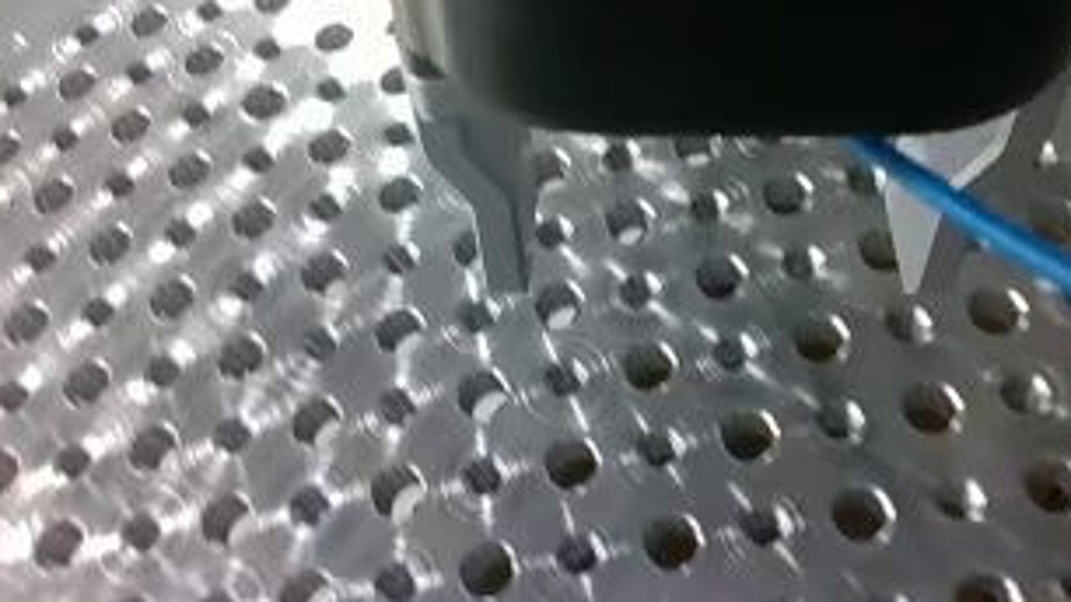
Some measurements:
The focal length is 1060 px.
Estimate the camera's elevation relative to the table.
16.2 cm

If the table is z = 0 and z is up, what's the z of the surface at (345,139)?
0.0 cm

